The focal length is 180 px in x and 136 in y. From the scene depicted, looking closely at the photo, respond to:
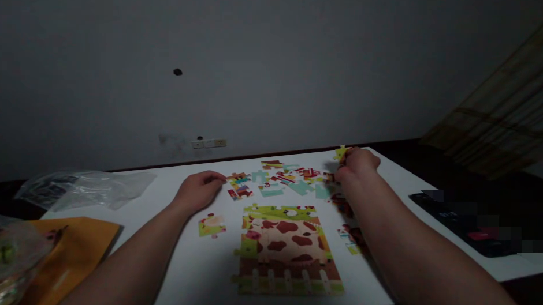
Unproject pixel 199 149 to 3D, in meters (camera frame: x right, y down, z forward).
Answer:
(-0.571, -0.032, 1.365)

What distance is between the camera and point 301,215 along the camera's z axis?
1.194 ft

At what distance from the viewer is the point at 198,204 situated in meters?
0.331

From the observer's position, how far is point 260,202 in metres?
0.390

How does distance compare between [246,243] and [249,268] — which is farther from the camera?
[246,243]

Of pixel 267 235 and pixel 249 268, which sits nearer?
pixel 249 268

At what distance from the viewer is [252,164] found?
519 millimetres

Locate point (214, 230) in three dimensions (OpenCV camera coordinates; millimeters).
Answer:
(-110, 198, 317)

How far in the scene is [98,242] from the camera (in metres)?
0.250

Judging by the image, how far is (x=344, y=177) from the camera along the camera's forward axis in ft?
1.194

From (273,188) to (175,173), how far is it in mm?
302

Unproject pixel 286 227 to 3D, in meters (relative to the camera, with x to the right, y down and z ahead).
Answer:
(0.029, 0.191, 0.335)

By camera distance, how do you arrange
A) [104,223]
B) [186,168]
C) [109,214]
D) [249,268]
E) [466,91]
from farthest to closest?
[466,91], [186,168], [109,214], [104,223], [249,268]

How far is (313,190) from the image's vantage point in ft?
1.435

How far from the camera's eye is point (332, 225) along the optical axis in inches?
13.71

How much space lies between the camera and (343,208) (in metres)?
0.390

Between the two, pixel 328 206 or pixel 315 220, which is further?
pixel 328 206

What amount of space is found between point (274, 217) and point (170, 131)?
119.4 centimetres

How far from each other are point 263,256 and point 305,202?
16.9cm

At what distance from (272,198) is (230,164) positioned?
0.186 m

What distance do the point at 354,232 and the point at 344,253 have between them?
0.060 m

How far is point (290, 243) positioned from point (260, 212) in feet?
0.306

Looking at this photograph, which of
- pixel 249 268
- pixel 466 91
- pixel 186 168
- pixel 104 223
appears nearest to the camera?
pixel 249 268
